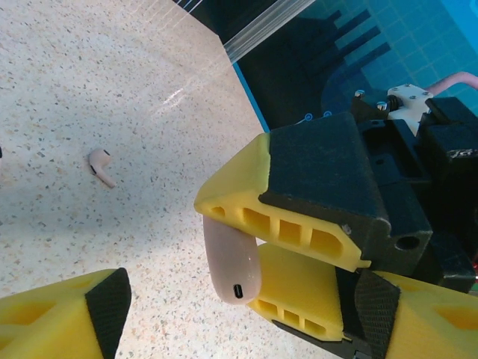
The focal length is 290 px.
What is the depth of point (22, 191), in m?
0.180
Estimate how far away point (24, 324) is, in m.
0.065
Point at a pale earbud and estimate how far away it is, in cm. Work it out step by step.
Position in the image: (98, 158)
Edge pixels: (98, 148), (103, 182)
Span in the image = sqrt((103 - 98)**2 + (182 - 148)**2) = 34 px
Physical span ~ 2.7 cm
Depth = focal length * physical span / span in the image = 290 * 2.7 / 34 = 23.0 cm
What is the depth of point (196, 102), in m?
0.441
